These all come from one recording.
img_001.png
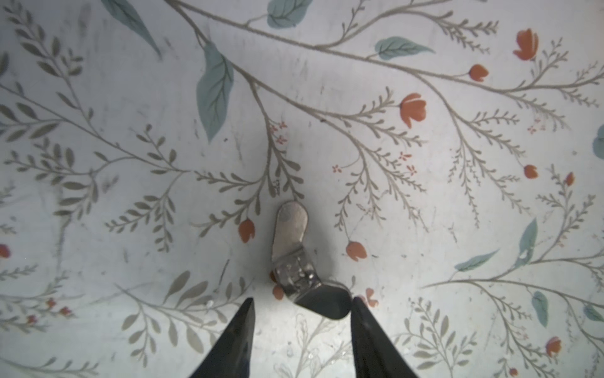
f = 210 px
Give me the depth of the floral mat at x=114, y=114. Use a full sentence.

The floral mat at x=114, y=114 appears at a camera distance of 9.3 centimetres.

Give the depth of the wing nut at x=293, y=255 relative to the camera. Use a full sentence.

Along the camera's viewing axis, the wing nut at x=293, y=255 is 10.3 centimetres out.

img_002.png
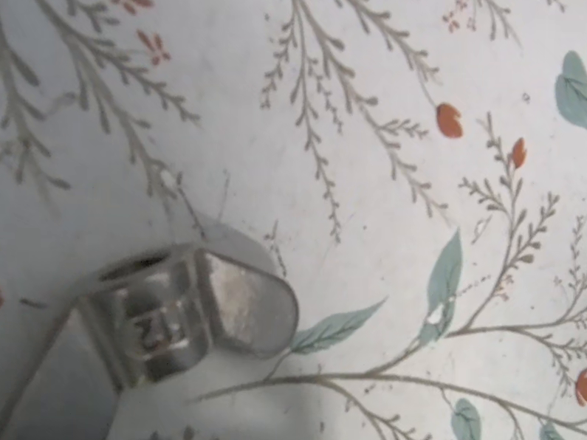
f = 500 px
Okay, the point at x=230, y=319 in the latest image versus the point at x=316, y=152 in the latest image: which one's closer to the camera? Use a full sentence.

Between the point at x=230, y=319 in the latest image and the point at x=316, y=152 in the latest image, the one more in the foreground is the point at x=230, y=319 in the latest image.

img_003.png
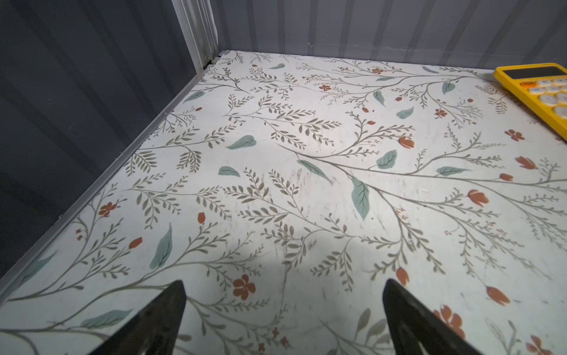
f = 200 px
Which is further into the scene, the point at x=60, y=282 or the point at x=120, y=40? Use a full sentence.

Comparing the point at x=60, y=282 with the point at x=120, y=40, the object at greater depth is the point at x=120, y=40.

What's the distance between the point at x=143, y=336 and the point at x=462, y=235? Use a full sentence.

Between the point at x=143, y=336 and the point at x=462, y=235, the distance is 20.1 centimetres.

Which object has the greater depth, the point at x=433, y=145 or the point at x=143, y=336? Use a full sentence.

Comparing how far the point at x=433, y=145 and the point at x=143, y=336 are from the camera, the farther is the point at x=433, y=145.

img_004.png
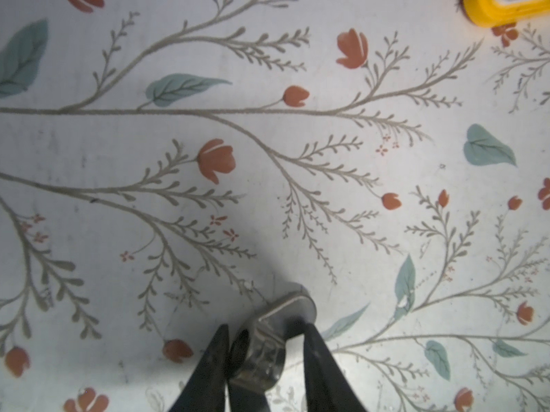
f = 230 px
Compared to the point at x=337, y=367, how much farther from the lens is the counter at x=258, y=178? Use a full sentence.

Subtracting the depth of the point at x=337, y=367 from that of the counter at x=258, y=178 gives 2.5 centimetres.

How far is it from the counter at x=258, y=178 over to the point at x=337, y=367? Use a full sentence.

The direct distance between the counter at x=258, y=178 and the point at x=337, y=367 works out to 6.8 centimetres.

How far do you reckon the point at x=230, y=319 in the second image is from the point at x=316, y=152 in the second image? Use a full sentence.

The point at x=230, y=319 in the second image and the point at x=316, y=152 in the second image sit about 4.0 centimetres from each other.

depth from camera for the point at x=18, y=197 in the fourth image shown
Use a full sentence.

The camera's distance to the point at x=18, y=197 in the fourth image shown comes out to 8.1 centimetres.

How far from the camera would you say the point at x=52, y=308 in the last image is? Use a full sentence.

The camera sees the point at x=52, y=308 in the last image at a depth of 8.4 centimetres.

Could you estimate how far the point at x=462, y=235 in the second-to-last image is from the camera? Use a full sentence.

Along the camera's viewing axis, the point at x=462, y=235 in the second-to-last image is 15.0 centimetres out.

